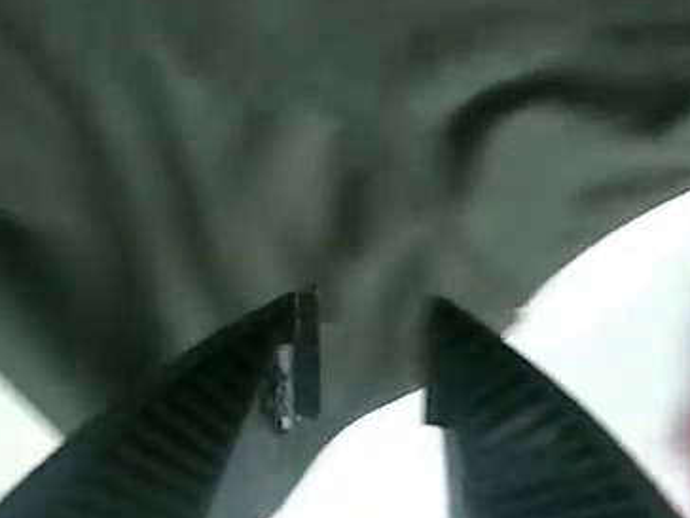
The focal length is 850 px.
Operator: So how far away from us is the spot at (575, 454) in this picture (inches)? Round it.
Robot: Roughly 4 inches.
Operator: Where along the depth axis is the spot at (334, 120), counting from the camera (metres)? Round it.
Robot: Around 0.17 metres.
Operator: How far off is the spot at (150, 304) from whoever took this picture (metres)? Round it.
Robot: Close to 0.18 metres.
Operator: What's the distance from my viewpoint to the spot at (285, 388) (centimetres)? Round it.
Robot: 12 centimetres from the camera.
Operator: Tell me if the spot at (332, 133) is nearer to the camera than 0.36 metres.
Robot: yes
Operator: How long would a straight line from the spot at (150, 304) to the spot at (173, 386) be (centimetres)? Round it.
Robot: Looks like 7 centimetres.
